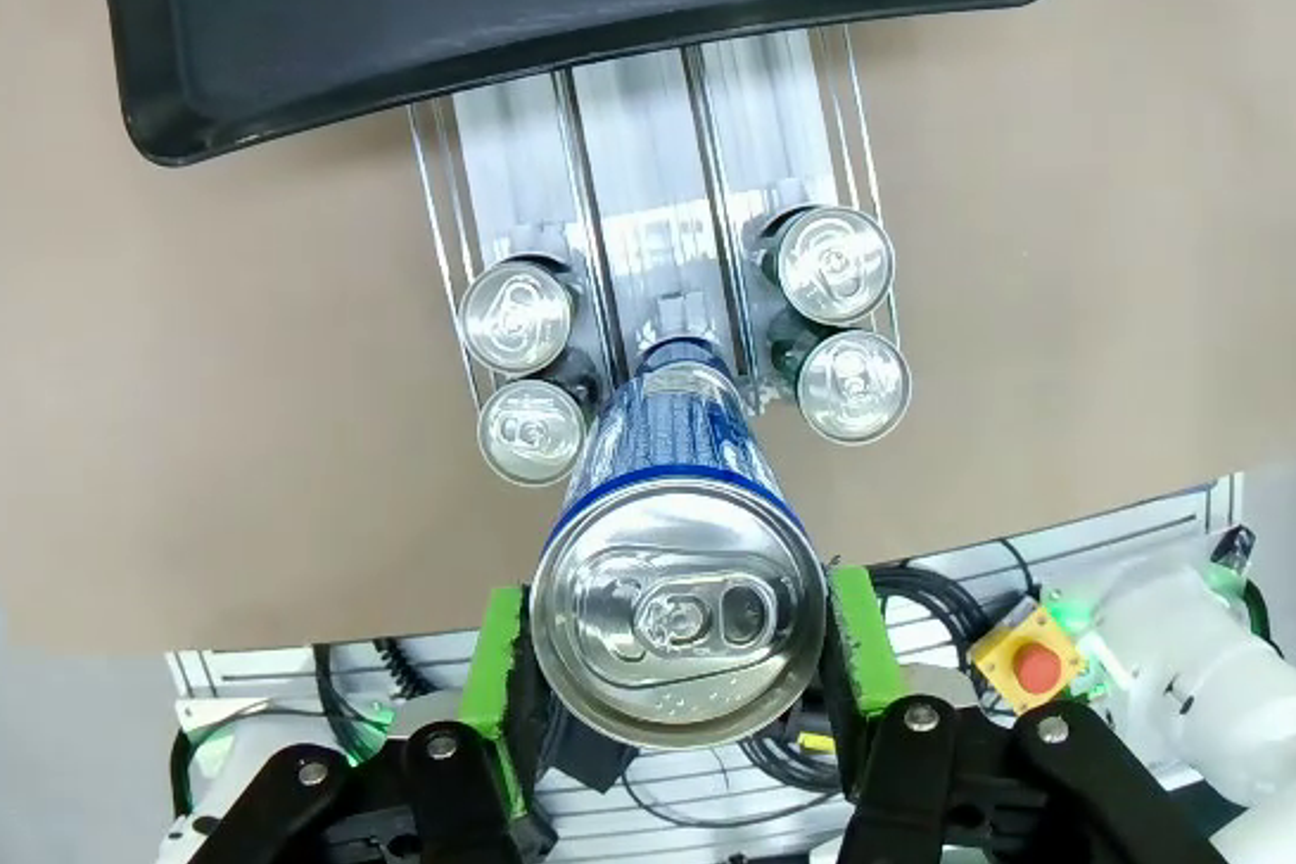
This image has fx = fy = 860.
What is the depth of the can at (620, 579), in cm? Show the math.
True size ≈ 4.5 cm
Opposite edges: (530, 623), (784, 501)
Size in the image = √((784 − 530)² + (623 − 501)²) = 282 px
Distance = focal length × true size ÷ size in the image = 860 × 4.5 ÷ 282 = 13.7 cm
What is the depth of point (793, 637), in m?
0.13
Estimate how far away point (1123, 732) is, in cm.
62.1
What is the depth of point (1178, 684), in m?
0.54
